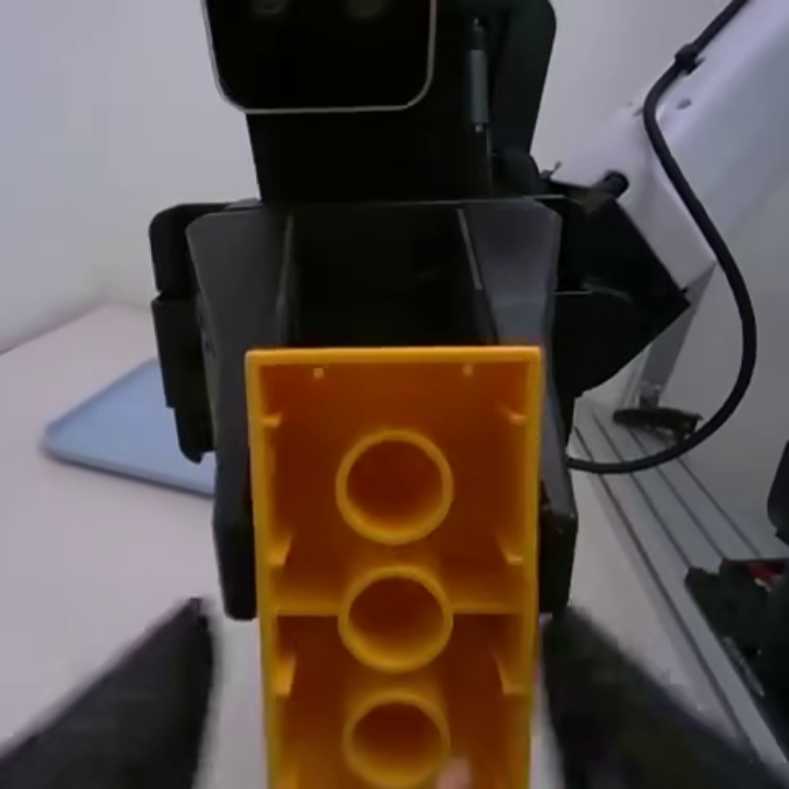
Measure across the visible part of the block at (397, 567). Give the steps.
Real size ≈ 3.4 cm
Edge pixels: (257, 567), (536, 567)
Size in pixels = 536 − 257 = 279 px
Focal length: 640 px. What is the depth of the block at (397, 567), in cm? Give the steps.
Depth = focal length × real size ÷ size in pixels = 640 × 3.4 ÷ 279 = 7.8 cm
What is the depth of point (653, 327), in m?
0.24
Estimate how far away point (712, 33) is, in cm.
24.7
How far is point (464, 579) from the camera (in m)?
0.09
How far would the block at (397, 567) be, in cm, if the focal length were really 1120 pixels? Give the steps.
Depth = focal length × real size ÷ size in pixels = 1120 × 3.4 ÷ 279 = 13.6 cm
